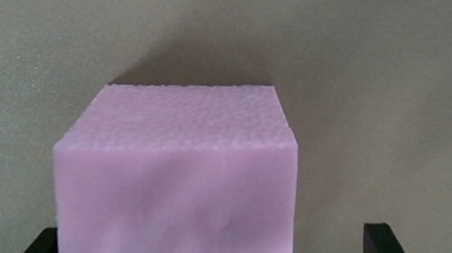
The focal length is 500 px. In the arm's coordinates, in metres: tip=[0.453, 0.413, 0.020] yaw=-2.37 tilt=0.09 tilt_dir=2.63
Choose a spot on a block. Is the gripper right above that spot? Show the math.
Block: pixel (174, 176)
Going straight down, the gripper lands at: (217, 234)
Offset right in the image: about -0.008 m
Offset up in the image: about 0.041 m
Image right, in the arm's axes = (cos(yaw), sin(yaw)) = (cos(-2.37), sin(-2.37)) = (-0.717, -0.697)
Image up, in the arm's axes = (-sin(yaw), cos(yaw)) = (0.697, -0.717)
Move = offset right * image right + offset up * image up = -0.008 * (-0.717, -0.697) + 0.041 * (0.697, -0.717) = (0.034, -0.024) m
Target = tip + move = (0.453, 0.413) + (0.034, -0.024) = (0.487, 0.389) m
Distance to move = sqrt(0.034^2 + (-0.024)^2) = 0.042 m
Lined up (within 0.02 m)? 0.042 >= 0.02, so no
